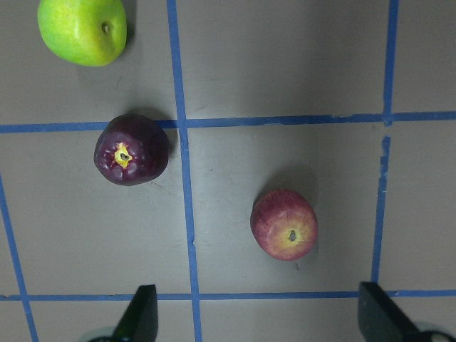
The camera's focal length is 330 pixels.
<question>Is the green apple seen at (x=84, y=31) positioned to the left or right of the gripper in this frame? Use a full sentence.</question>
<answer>Relative to the gripper, the green apple seen at (x=84, y=31) is on the left.</answer>
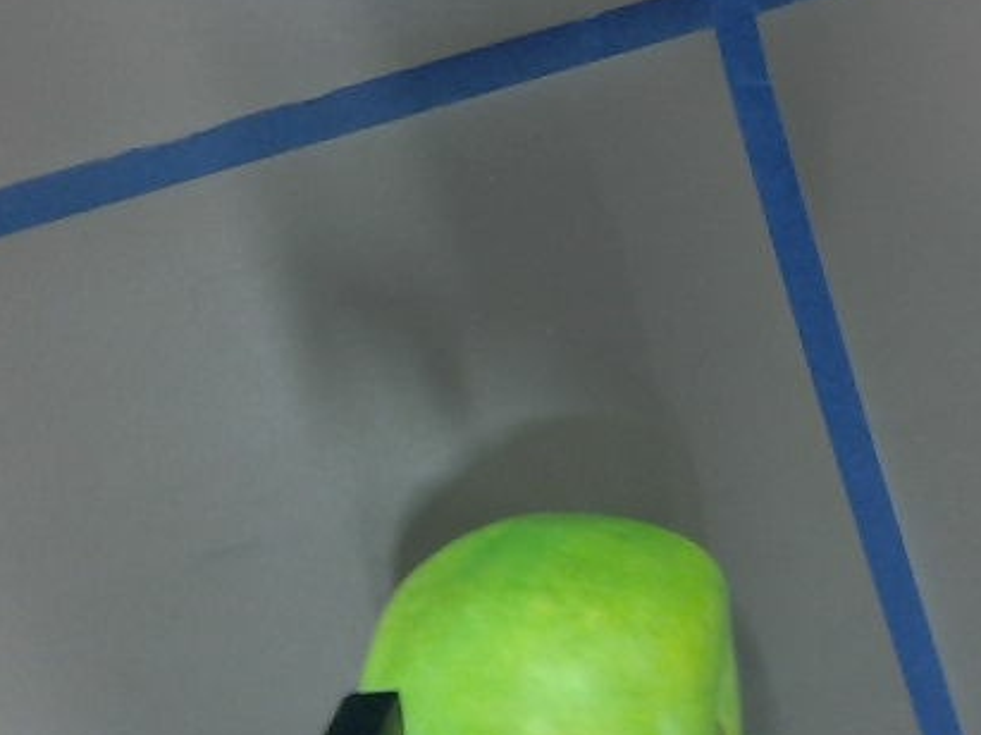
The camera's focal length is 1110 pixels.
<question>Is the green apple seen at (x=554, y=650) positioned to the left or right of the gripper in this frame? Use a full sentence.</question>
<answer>Relative to the gripper, the green apple seen at (x=554, y=650) is on the left.</answer>
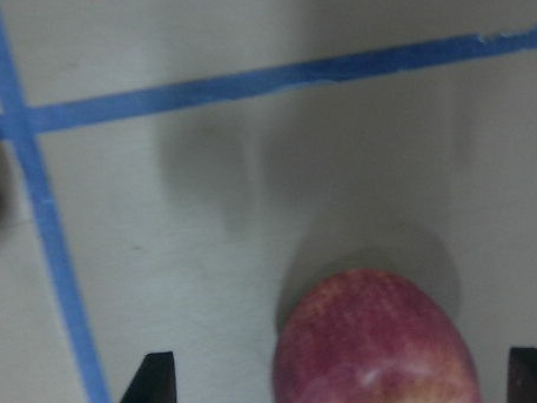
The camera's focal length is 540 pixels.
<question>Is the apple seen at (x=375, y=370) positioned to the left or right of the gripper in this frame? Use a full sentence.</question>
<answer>Relative to the gripper, the apple seen at (x=375, y=370) is on the right.</answer>
